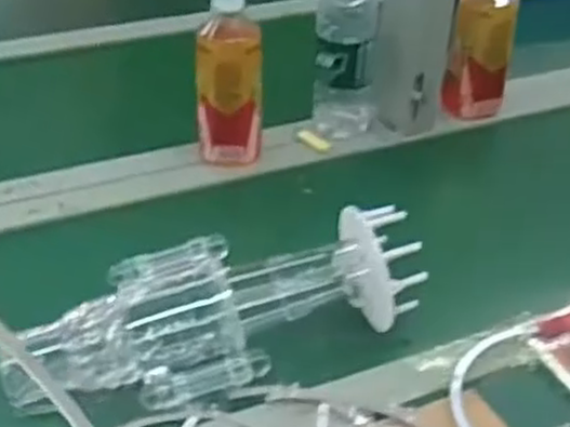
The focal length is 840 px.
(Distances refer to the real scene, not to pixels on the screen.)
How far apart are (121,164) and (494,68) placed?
439 mm

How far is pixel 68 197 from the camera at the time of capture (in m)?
0.868

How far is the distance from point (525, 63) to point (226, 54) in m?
0.876

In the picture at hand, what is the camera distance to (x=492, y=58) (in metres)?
0.963

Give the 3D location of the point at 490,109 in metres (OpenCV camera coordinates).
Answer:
(0.246, -0.124, 1.004)

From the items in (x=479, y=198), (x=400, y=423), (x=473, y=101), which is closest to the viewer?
(x=400, y=423)

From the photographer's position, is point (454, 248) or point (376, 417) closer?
point (376, 417)

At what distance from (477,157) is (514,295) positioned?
0.193 metres

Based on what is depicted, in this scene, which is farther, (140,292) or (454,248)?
(454,248)

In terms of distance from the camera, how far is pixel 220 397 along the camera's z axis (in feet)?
2.064

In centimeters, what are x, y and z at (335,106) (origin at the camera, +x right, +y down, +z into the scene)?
(5.8, -12.3, 96.3)

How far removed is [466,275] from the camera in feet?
3.740

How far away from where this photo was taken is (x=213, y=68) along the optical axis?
0.848 meters

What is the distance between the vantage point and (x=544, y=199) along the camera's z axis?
1.095m

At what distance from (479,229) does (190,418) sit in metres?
0.625

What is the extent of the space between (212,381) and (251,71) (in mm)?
348

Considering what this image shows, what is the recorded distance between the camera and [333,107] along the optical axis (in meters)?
0.963

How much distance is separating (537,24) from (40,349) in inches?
47.15

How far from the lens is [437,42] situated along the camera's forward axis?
91.8 cm

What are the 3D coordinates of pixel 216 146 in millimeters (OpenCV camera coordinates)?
(-72, -71, 886)

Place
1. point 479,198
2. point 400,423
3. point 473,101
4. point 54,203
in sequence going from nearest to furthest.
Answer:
1. point 400,423
2. point 54,203
3. point 473,101
4. point 479,198

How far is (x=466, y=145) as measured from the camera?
43.71 inches

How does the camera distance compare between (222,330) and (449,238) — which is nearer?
(222,330)
